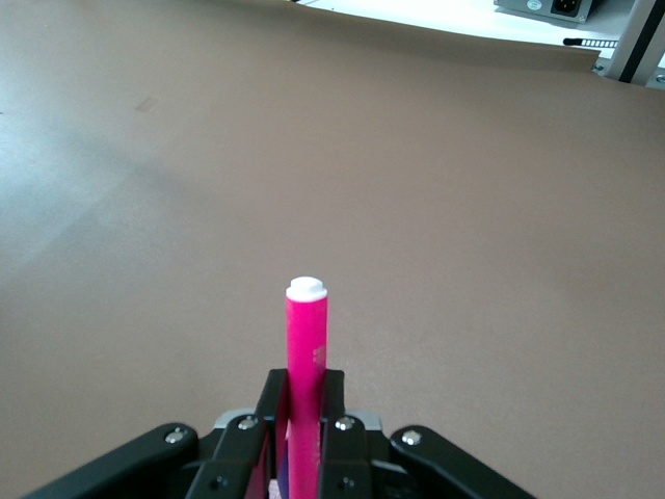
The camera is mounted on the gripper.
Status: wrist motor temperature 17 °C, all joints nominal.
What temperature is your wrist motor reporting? My wrist motor is reporting 17 °C.
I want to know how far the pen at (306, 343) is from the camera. 0.144 m
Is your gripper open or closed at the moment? My gripper is closed on a bright pink marker-like object.
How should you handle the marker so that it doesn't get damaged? Grip gently, without squeezing hard.
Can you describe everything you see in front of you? I see a bright pink, marker-like object with a white end, held upright between my black gripper fingers. Behind it is a wide, mostly empty brown surface. At the top right there is a metal post and part of a grey device with a black socket, in a brightly lit area.
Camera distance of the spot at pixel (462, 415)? 0.268 m
